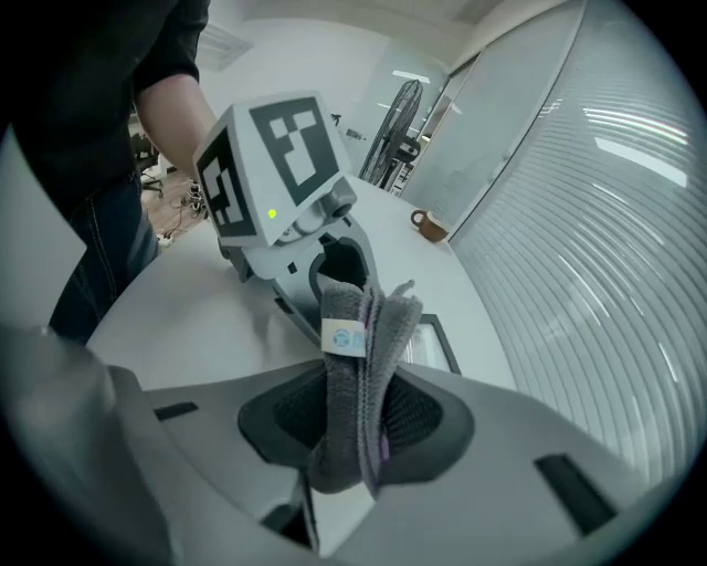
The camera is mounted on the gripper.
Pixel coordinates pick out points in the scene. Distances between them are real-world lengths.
distance from the spot at (x=338, y=397) to the spot at (x=220, y=371) is roughly 11.2 cm
Seen from the camera, of the spot at (x=220, y=371) and the spot at (x=473, y=250) the further one is the spot at (x=473, y=250).
The camera sees the spot at (x=435, y=241) at a depth of 51.3 cm.
Depth comparison of the spot at (x=354, y=344) and the spot at (x=363, y=178): the farther is the spot at (x=363, y=178).
Measured from the camera, the farther of the spot at (x=220, y=305) and the spot at (x=338, y=397) is the spot at (x=220, y=305).
The 3D distance between the spot at (x=363, y=178) and the spot at (x=435, y=241) comes to 63.5 cm.
Straight-line distance, the spot at (x=473, y=250) to the spot at (x=354, y=344): 59.3 cm.
